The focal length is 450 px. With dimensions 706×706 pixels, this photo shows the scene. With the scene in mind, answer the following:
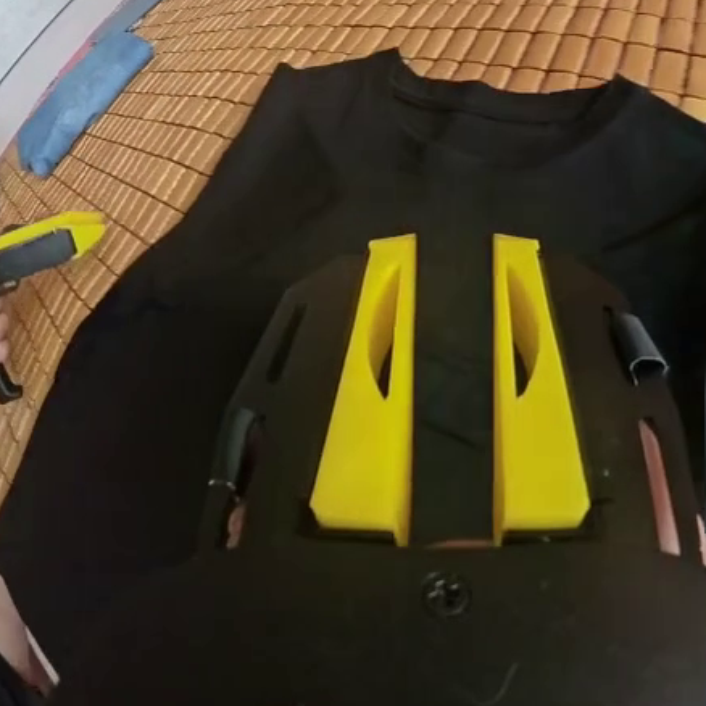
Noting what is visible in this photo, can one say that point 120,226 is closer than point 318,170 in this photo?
No

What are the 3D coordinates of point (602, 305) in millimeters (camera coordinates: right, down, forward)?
(50, -8, 82)

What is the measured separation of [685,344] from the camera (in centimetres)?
15.6

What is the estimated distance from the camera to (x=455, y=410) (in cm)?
20.4

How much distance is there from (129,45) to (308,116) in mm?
452

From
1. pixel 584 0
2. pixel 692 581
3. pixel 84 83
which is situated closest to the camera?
pixel 692 581

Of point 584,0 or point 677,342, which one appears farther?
point 584,0

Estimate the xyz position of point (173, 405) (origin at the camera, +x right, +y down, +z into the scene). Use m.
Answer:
(-0.114, 0.036, 0.283)

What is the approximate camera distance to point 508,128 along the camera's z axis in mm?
229

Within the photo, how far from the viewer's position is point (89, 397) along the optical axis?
1.067ft

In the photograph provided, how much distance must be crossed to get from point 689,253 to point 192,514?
295 millimetres

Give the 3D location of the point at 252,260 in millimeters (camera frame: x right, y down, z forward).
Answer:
(-67, -57, 289)

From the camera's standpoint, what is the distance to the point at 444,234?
0.232 meters

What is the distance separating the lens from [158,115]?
443 millimetres

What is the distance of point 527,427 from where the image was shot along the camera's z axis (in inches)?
2.75

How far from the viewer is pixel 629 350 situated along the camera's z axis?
7.3 centimetres

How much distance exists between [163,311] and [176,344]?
31mm

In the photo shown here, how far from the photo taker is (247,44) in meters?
0.414

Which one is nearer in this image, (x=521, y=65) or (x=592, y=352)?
(x=592, y=352)

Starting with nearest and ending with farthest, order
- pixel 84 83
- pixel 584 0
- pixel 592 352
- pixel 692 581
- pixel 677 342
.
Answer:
pixel 692 581
pixel 592 352
pixel 677 342
pixel 584 0
pixel 84 83

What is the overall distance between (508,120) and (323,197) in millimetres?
128

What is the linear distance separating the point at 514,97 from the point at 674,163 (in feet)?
0.359

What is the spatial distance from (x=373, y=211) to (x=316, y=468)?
21.2 cm
